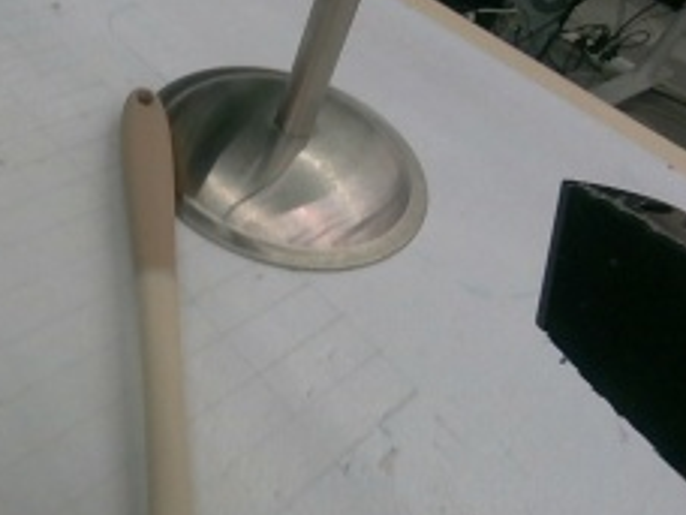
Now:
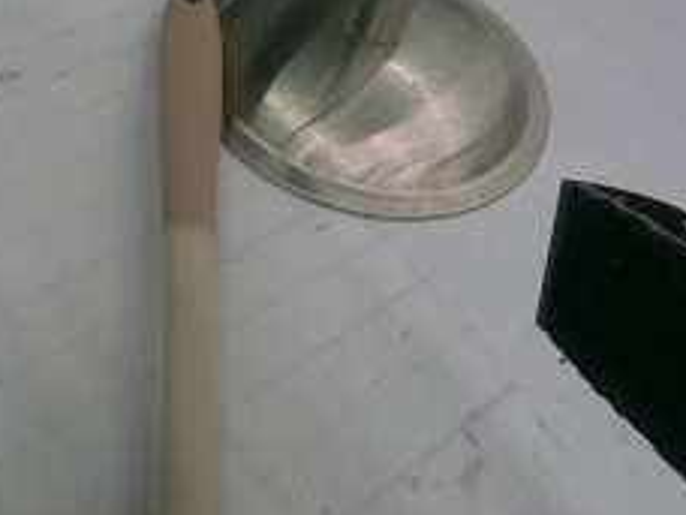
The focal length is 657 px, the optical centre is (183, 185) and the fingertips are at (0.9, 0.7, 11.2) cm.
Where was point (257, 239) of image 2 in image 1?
[208, 287]
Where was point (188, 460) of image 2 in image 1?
[168, 448]
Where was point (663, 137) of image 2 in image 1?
[512, 208]
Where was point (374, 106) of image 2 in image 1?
[294, 185]
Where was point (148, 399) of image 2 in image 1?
[129, 410]
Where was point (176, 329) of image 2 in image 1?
[150, 351]
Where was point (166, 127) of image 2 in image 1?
[132, 199]
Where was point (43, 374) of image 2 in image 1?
[39, 395]
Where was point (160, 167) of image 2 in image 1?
[129, 229]
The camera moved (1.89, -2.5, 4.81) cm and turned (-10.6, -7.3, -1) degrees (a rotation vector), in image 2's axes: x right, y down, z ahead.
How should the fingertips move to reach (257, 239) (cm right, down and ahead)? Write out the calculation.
In image 1: (208, 287)
Lens distortion: small
With the camera's turn undone = (208, 287) rotated by (10.6, 7.3, 1) degrees = (291, 166)
Parallax in y = 166 - 239 = -73 px
Pixels from centre = 166 - 185 = -19 px
Depth = (focal length * move down - pixels from centre * move ahead) / parallax = (657 * (-2.5) - (-19) * 4.81) / (-73) = (-1642.5 - (-91.39)) / (-73) = -1551.11 / (-73) = 21.2 cm
Right of the camera = (x - centre x) * depth / focal length = (257 - 183) * 21.2 / 657 = 2.4 cm
Down from the camera = (y - centre y) * depth / focal length = (239 - 185) * 21.2 / 657 = 1.7 cm
From the fingertips = (right, down, depth) - fingertips = (2.4, 1.7, 21.2) - (0.9, 0.7, 11.2) = (1.5, 1.0, 10.0) cm
Would closing now pinch that exact spot? no
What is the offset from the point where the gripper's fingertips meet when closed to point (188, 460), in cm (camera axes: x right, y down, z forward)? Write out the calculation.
In image 1: (168, 448)
Lens distortion: small
With the camera's turn undone = (168, 448) rotated by (10.6, 7.3, 1) degrees = (247, 316)
Parallax in y = 316 - 460 = -144 px
Pixels from centre = 316 - 185 = 131 px
Depth = (focal length * move down - pixels from centre * move ahead) / parallax = (657 * (-2.5) - 131 * 4.81) / (-144) = (-1642.5 - 630.11) / (-144) = -2272.61 / (-144) = 15.8 cm
Right of the camera = (x - centre x) * depth / focal length = (188 - 183) * 15.8 / 657 = 0.1 cm
Down from the camera = (y - centre y) * depth / focal length = (460 - 185) * 15.8 / 657 = 6.6 cm
From the fingertips = (right, down, depth) - fingertips = (0.1, 6.6, 15.8) - (0.9, 0.7, 11.2) = (-0.8, 5.9, 4.6) cm
Would closing now pinch that exact spot? no
